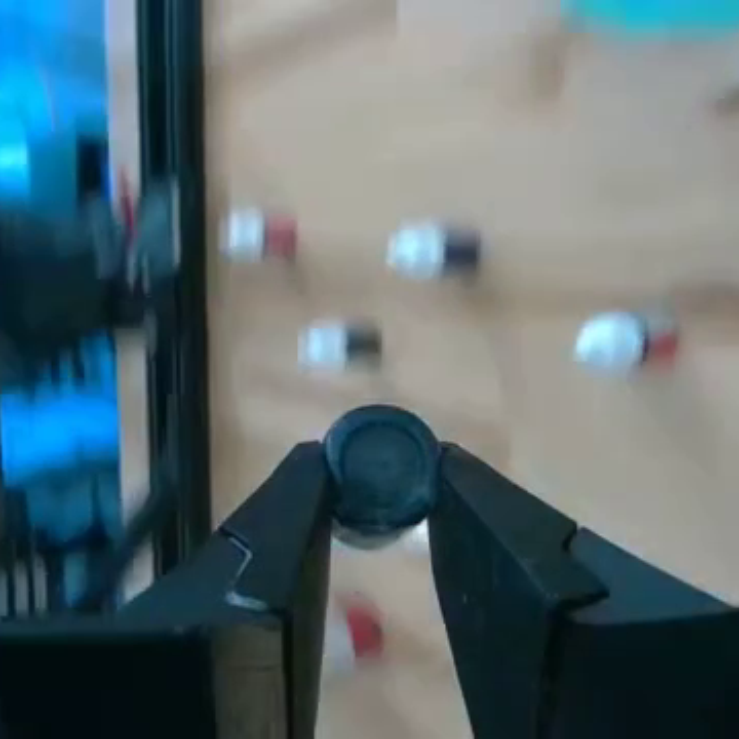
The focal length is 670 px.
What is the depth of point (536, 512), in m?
0.081
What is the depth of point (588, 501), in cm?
27.7
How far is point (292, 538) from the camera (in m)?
0.072
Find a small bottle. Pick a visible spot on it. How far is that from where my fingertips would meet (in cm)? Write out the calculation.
Where the fingertips would meet: pixel (390, 482), depth ≈ 10.9 cm
Small bottle: pixel (378, 473), depth ≈ 10.1 cm
Forward = object depth - fingertip depth = 10.1 - 10.9 = -0.8 cm
Right of the fingertips ≈ -0.3 cm
Down from the fingertips ≈ -0.3 cm
Distance = √(forward² + right² + down²) = √((-0.8)² + (-0.3)² + (-0.3)²) = 0.9 cm
